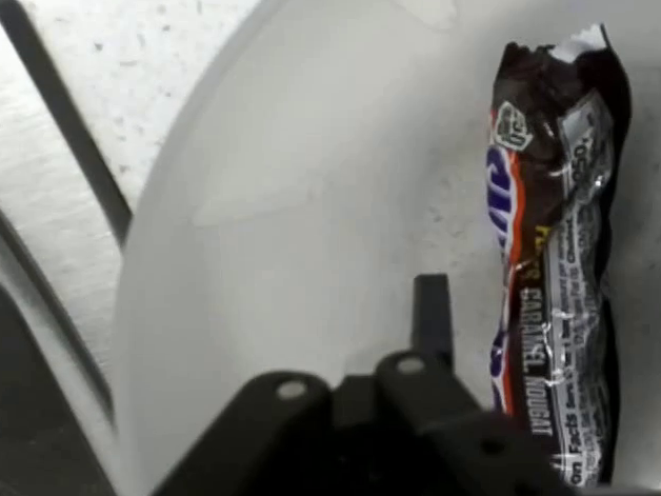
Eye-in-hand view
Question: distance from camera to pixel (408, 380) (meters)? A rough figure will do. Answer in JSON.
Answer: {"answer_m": 0.12}

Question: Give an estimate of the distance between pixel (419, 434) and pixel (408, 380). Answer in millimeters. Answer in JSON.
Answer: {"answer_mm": 17}

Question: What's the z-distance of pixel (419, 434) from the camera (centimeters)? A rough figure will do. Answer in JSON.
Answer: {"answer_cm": 10}

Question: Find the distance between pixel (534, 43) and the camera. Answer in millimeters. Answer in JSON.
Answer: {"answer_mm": 184}

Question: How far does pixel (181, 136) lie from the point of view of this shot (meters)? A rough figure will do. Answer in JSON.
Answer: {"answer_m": 0.20}

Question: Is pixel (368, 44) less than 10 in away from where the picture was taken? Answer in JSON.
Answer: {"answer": true}

